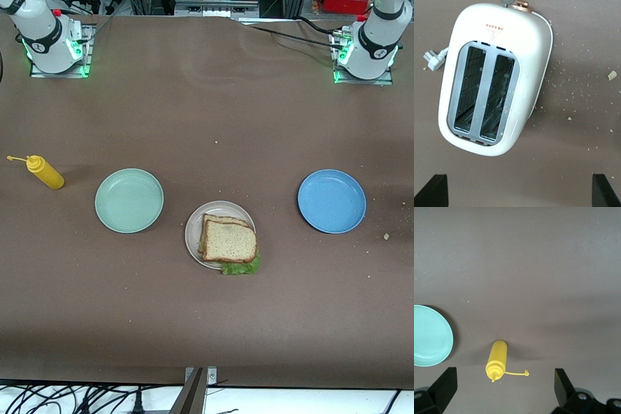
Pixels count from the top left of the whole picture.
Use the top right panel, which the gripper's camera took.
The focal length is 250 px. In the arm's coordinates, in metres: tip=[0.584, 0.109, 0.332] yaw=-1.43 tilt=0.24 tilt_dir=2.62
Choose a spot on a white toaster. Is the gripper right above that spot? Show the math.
White toaster: at (494, 87)
Going straight down, the gripper lands at: (556, 70)
Error right in the image ≈ -0.082 m
Error up in the image ≈ 0.006 m (measured in the arm's xy plane; from this camera angle, the point appears below the landing spot)
Image right, in the arm's axes = (cos(yaw), sin(yaw)) = (cos(-1.43), sin(-1.43)) = (0.140, -0.990)
Image up, in the arm's axes = (-sin(yaw), cos(yaw)) = (0.990, 0.140)
Move = error right * image right + error up * image up = -0.082 * (0.140, -0.990) + 0.006 * (0.990, 0.140) = (-0.006, 0.082) m
New position = tip + move = (0.584, 0.109) + (-0.006, 0.082) = (0.578, 0.191) m
Distance to move = sqrt((-0.006)^2 + 0.082^2) = 0.082 m
Lined up (within 0.02 m)? 0.082 >= 0.02, so no
